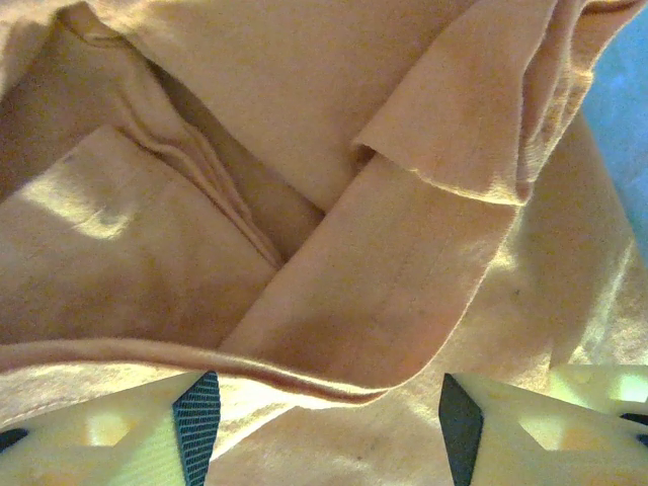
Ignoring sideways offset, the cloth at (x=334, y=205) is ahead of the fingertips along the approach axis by 0.035 m.
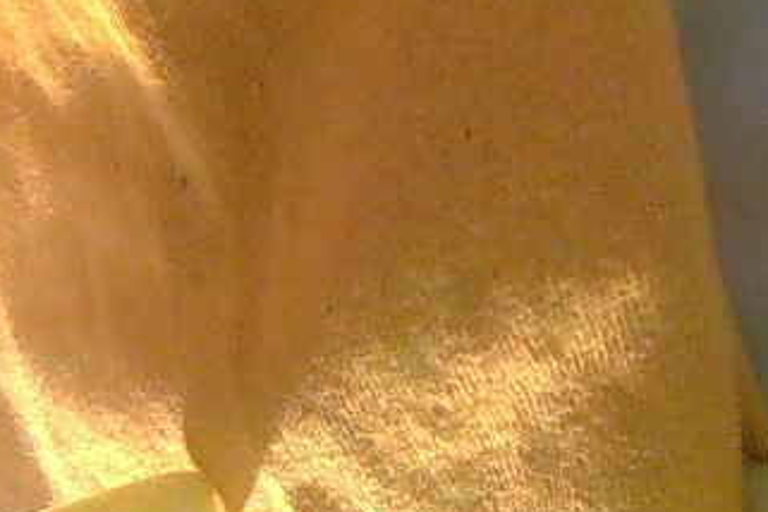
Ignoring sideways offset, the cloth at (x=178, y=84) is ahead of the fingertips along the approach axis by 0.014 m.
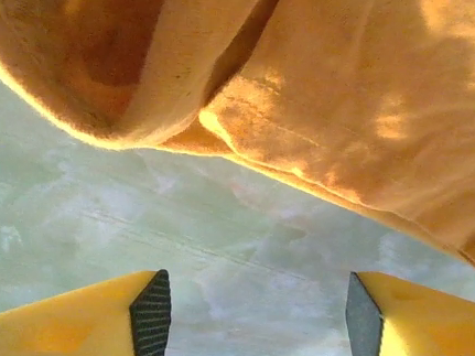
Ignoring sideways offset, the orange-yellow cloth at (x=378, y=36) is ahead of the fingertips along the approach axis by 0.038 m.
